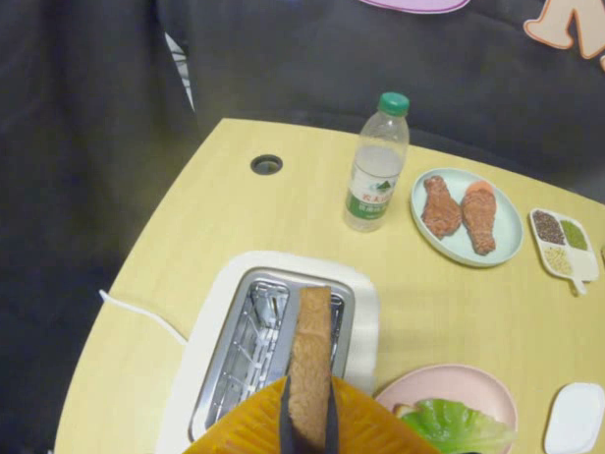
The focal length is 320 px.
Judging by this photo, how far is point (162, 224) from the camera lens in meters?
0.48

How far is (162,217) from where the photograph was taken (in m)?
0.49

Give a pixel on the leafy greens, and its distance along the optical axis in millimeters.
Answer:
(455, 425), 257 millimeters

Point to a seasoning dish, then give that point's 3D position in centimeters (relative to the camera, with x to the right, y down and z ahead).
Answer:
(563, 248), at (47.7, 3.0, 44.8)

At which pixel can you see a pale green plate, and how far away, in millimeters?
(509, 228), 473 millimeters

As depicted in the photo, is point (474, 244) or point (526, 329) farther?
point (474, 244)

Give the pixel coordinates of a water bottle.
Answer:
(377, 174)

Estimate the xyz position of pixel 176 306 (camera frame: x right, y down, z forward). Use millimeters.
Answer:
(-164, 113, 380)

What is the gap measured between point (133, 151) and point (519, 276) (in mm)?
815

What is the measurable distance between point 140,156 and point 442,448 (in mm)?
823

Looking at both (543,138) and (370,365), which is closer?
(370,365)

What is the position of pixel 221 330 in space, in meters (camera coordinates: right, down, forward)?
(-0.055, 0.079, 0.202)

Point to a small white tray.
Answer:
[575, 420]

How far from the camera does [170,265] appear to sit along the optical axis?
424 millimetres

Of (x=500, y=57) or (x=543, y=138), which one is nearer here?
(x=500, y=57)

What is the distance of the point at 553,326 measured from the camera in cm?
36.1

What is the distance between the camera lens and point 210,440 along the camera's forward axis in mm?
79

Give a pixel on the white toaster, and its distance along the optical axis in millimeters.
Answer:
(199, 351), 189 millimeters

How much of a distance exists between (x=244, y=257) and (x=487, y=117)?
27.07 inches

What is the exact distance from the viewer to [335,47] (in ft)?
1.93

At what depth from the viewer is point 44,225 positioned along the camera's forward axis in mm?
468

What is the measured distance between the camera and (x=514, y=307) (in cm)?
38.9

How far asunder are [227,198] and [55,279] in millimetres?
407
